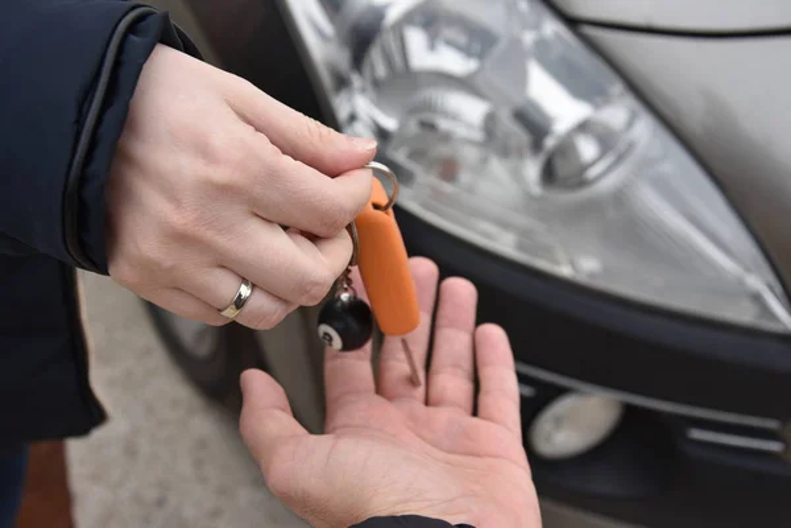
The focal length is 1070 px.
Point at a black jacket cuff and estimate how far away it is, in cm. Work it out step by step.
Location: (108, 128)
Edges: (74, 260), (145, 7)
Size in pixels = sqrt((145 - 74)**2 + (260 - 7)**2) = 263 px
True size ~ 12.5 cm
Distance from the camera = focal length * true size / size in pixels = 1070 * 12.5 / 263 = 50.9 cm
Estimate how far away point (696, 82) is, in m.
0.743
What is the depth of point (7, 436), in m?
0.747
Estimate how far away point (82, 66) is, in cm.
50.0
